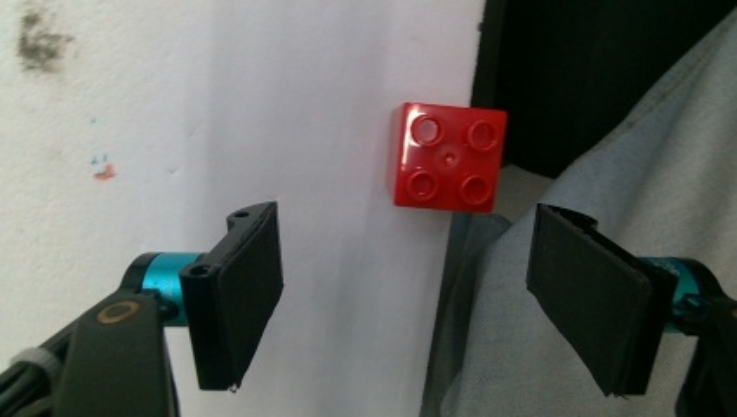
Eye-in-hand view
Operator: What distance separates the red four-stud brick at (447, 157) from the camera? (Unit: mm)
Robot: 113
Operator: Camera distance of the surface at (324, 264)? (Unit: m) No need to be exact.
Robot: 0.16
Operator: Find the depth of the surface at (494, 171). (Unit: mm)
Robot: 114
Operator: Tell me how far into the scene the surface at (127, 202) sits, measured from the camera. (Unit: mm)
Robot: 162
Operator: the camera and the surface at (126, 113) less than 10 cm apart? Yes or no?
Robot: No.
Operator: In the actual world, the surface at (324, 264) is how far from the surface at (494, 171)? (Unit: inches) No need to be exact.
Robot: 3
